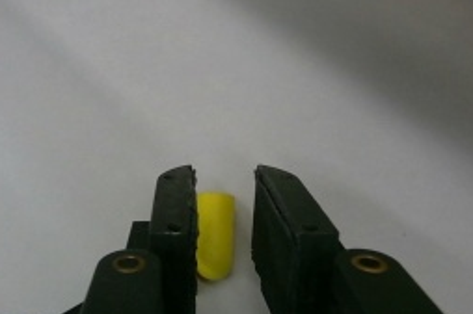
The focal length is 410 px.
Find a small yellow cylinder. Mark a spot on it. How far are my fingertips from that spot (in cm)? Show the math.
Where the fingertips would meet: at (221, 198), depth ~ 11.2 cm
Small yellow cylinder: at (215, 235), depth ~ 9.8 cm
Forward = object depth - fingertip depth = 9.8 - 11.2 = -1.4 cm
Right of the fingertips ~ -0.3 cm
Down from the fingertips ~ 0.8 cm
Distance = sqrt(forward**2 + right**2 + down**2) = sqrt((-1.4)**2 + (-0.3)**2 + 0.8**2) = 1.6 cm
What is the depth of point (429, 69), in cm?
13.6
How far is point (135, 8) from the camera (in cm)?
16.3
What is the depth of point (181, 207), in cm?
8.2
